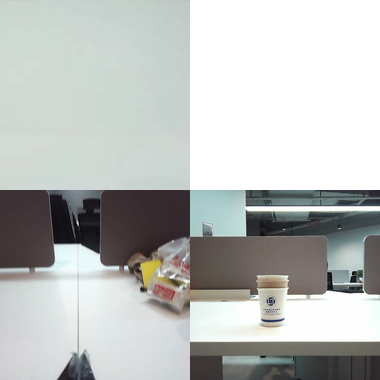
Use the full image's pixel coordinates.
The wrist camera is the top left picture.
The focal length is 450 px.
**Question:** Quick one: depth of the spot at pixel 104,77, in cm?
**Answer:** Approx. 48.5 cm.

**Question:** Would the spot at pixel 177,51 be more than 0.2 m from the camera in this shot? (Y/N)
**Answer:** Y.

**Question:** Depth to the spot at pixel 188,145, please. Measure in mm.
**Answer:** Approx. 407 mm.

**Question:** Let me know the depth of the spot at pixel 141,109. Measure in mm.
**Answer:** Approx. 441 mm.

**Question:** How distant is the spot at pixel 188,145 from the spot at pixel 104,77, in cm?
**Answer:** Approx. 12.0 cm.

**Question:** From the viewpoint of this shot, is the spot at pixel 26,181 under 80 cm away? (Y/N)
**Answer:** Y.

